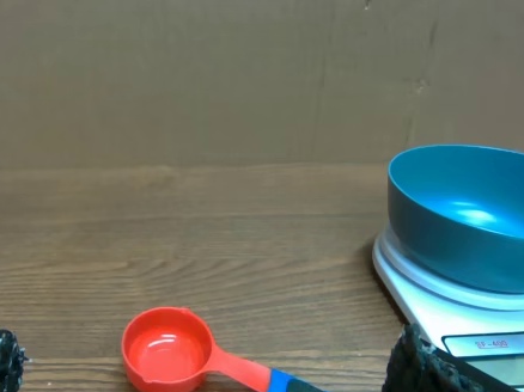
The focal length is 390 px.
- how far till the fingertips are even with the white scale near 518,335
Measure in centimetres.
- 14.3 centimetres
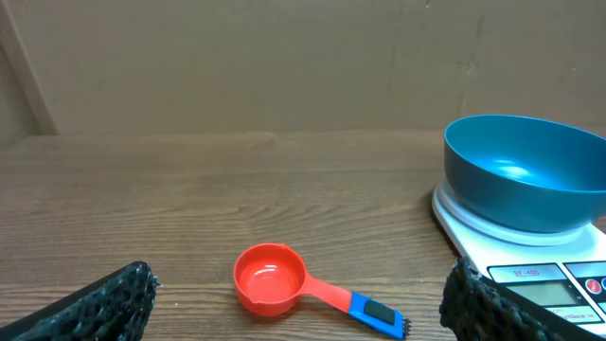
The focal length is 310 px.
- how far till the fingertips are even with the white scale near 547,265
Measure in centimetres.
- 14.3 centimetres
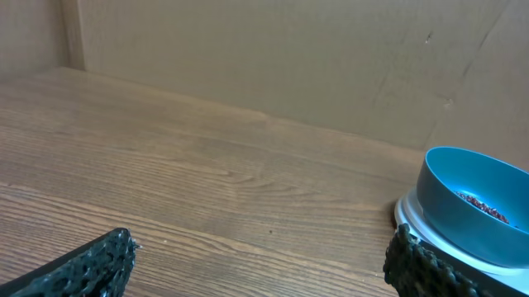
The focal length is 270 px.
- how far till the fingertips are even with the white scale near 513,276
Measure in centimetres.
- 12.9 centimetres
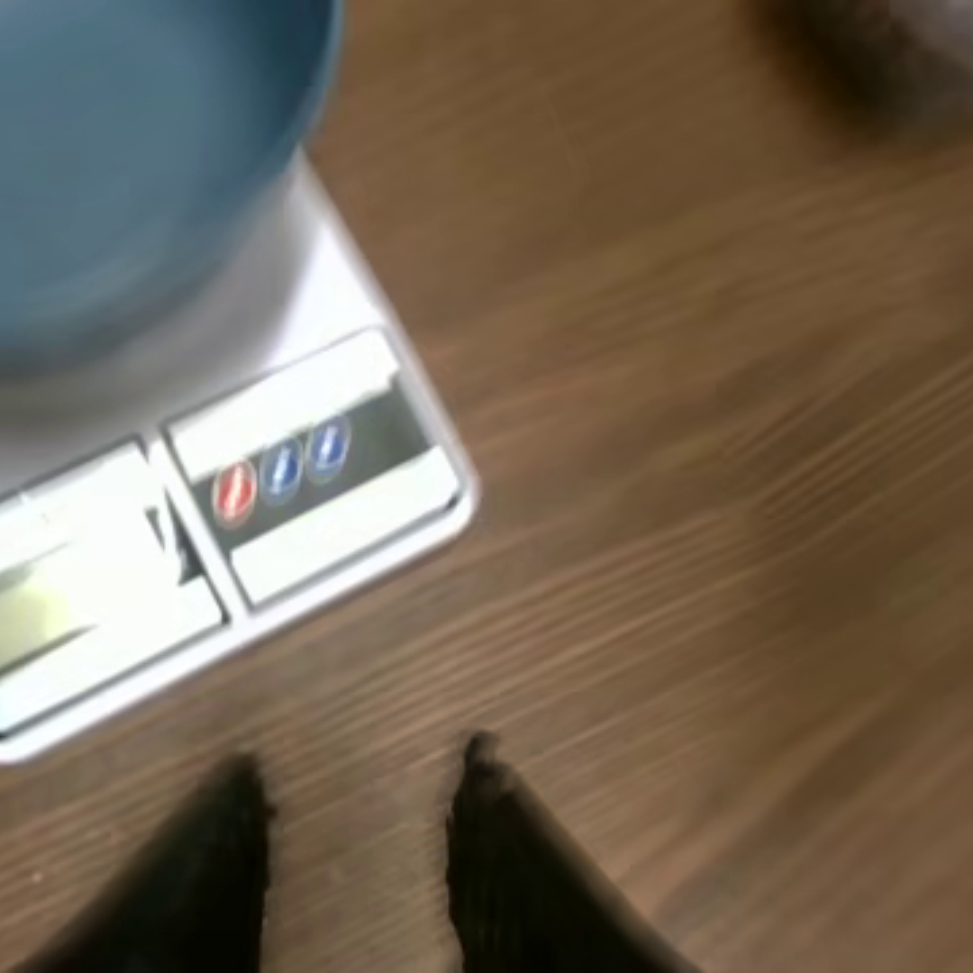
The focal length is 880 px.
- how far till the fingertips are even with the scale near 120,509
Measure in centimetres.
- 13.6 centimetres
